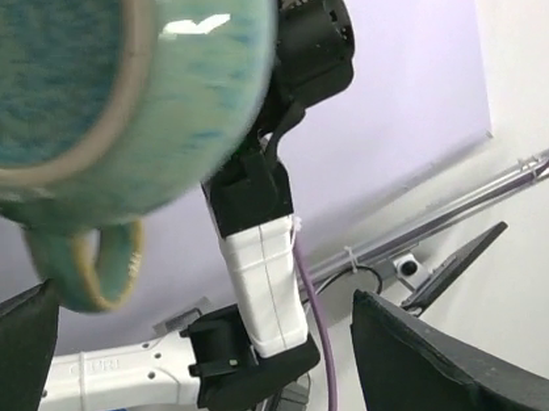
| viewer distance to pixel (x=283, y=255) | 42 cm |
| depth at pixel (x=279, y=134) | 35 cm |
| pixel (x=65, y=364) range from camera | 46 cm |
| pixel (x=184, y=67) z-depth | 11 cm |
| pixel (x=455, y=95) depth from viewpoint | 85 cm |
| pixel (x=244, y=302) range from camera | 44 cm |
